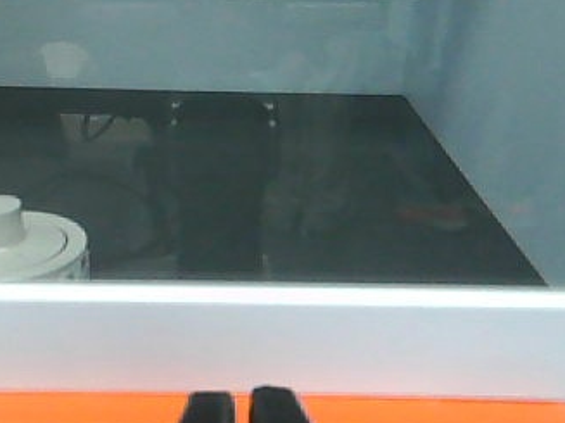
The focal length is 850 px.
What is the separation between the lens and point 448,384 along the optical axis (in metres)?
0.283

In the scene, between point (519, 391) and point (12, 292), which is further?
point (519, 391)

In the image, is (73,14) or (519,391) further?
(73,14)

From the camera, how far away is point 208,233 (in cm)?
60.0

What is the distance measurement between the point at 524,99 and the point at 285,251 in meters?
0.189

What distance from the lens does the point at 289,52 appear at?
86.2cm

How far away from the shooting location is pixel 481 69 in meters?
0.613

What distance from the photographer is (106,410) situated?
0.268 m

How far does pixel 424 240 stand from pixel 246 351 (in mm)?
385

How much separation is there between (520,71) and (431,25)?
261mm

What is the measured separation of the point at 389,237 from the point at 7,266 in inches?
12.97

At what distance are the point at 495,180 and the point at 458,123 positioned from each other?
0.292ft

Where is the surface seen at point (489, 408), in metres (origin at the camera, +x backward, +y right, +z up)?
(-0.283, 0.068, -0.065)

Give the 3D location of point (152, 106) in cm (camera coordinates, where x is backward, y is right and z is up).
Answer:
(-86.5, -13.2, 10.8)

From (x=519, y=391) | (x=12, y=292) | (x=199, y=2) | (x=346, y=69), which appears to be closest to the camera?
(x=12, y=292)

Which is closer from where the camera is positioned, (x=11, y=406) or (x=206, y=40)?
(x=11, y=406)

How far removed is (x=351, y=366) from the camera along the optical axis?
0.278 m

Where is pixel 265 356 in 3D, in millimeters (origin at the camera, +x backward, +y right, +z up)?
(-274, -6, -47)

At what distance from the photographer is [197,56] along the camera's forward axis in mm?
875

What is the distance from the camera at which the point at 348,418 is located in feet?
0.895

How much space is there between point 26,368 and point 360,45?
670 mm

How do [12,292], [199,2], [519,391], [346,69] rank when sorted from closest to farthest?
[12,292] < [519,391] < [199,2] < [346,69]

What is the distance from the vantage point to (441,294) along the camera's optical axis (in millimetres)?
273
